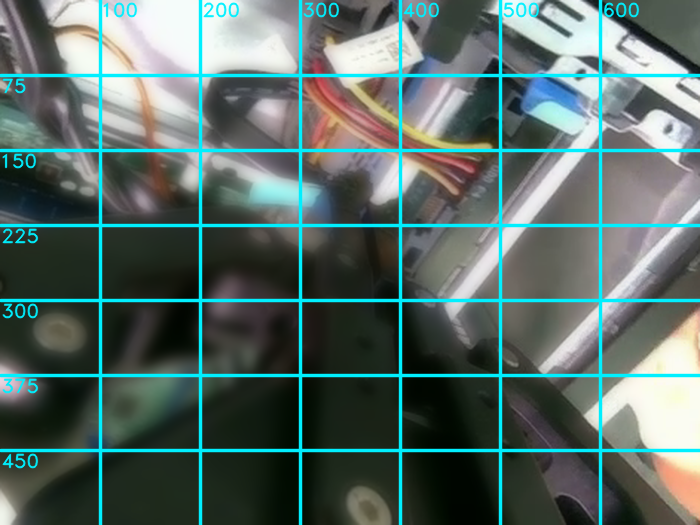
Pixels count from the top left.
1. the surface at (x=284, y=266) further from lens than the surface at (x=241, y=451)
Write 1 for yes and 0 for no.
1
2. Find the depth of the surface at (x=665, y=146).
17.6 cm
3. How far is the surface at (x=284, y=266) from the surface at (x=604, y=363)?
13.5 cm
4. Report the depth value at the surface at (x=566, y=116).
15.7 cm
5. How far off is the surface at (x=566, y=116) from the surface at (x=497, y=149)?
1.9 cm
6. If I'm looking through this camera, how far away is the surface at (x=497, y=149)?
16.0 cm
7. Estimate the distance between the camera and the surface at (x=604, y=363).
20.3 cm
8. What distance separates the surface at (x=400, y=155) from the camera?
16.3 cm
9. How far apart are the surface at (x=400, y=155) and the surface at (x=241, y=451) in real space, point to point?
10.9 cm
